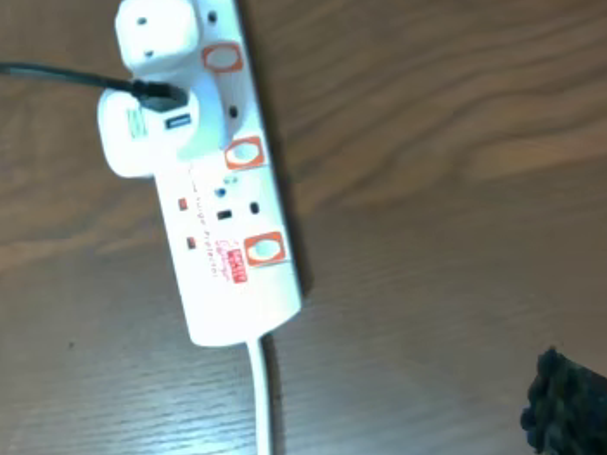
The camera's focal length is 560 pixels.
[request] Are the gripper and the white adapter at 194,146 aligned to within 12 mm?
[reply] no
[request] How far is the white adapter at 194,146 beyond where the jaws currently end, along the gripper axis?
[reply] 0.20 m
